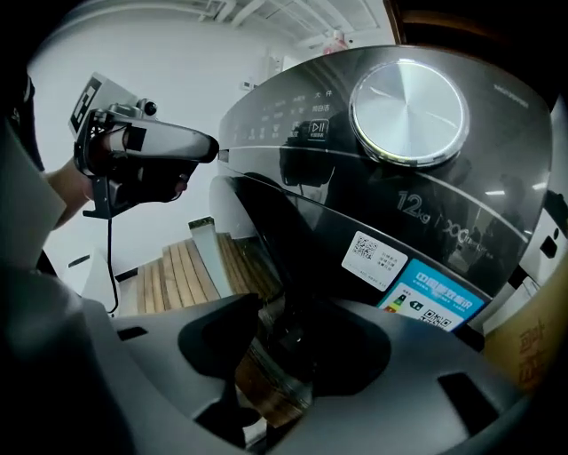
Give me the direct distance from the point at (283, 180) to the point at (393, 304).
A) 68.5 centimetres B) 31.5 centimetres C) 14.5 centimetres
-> C
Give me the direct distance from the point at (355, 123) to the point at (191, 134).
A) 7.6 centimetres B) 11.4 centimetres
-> B
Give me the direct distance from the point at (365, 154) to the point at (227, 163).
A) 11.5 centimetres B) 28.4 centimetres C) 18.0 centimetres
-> B
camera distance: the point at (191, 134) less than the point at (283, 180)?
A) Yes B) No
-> A
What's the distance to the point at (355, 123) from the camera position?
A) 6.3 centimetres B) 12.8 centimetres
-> A
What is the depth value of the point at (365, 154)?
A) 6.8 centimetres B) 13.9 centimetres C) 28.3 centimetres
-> A
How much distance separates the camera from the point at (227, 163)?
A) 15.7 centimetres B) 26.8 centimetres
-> B
